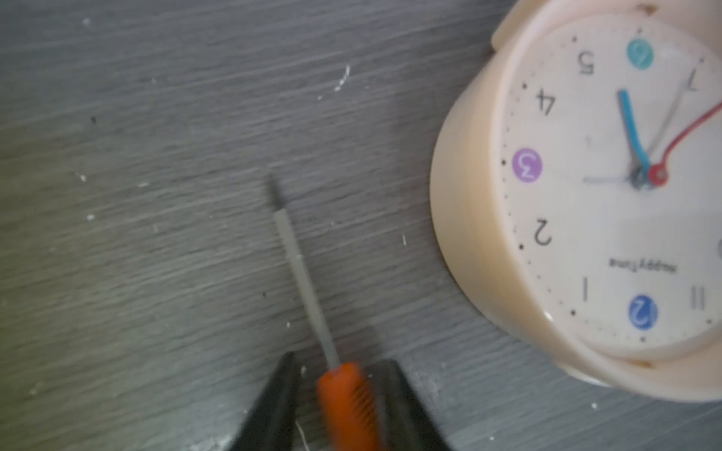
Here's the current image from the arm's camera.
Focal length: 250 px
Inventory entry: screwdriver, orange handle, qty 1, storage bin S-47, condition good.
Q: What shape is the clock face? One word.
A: Round
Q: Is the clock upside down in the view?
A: Yes, the clock's numbers appear upside down.
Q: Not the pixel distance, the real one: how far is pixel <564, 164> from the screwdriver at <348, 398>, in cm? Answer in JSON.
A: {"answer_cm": 10.1}
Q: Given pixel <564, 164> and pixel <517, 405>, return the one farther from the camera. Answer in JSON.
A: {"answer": "pixel <517, 405>"}
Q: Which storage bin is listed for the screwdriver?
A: Bin S-47
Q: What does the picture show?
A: A screwdriver with an orange handle lies between dark gripper fingers on a grey wood-grain surface, next to a cream alarm clock.
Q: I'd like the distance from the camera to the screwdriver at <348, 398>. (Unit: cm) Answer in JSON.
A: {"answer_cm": 8.7}
